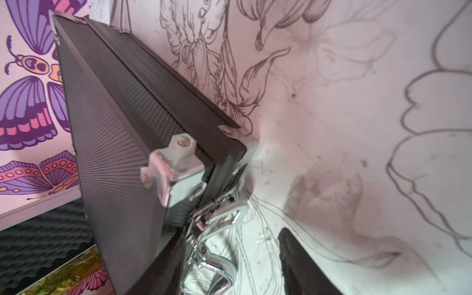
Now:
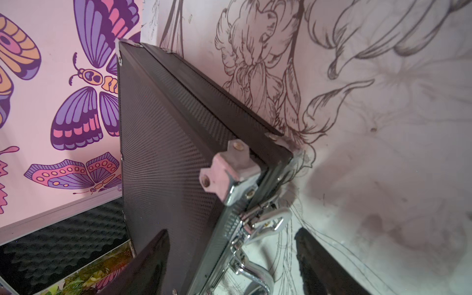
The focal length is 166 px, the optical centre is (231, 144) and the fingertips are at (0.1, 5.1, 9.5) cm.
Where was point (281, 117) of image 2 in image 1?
[223, 92]
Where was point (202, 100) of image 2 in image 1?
[148, 86]
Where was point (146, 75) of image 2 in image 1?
[82, 57]
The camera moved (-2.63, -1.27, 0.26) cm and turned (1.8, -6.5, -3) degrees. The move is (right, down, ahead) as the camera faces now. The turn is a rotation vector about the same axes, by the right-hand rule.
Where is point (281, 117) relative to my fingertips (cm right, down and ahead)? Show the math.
In image 1: (223, 92)
Lens distortion: small
Without the rotation = (223, 92) rotated by (-1.8, 6.5, 3) degrees = (244, 98)
Parallax in x = 244 - 281 = -37 px
Pixels from centre = 244 - 231 = 13 px
Depth = (focal length * move right - pixels from centre * move ahead) / parallax = (166 * (-2.63) - 13 * 0.26) / (-37) = (-436.58 - 3.38) / (-37) = -439.96 / (-37) = 11.9 cm
Right of the camera = (x - centre x) * depth / focal length = (281 - 231) * 11.9 / 166 = 3.6 cm
Down from the camera = (y - centre y) * depth / focal length = (117 - 144) * 11.9 / 166 = -1.9 cm
Offset = (right, down, depth) - fingertips = (3.6, -1.9, 11.9) - (0.1, 5.1, 9.5) = (3.5, -7.0, 2.4) cm
Between the fingers? no
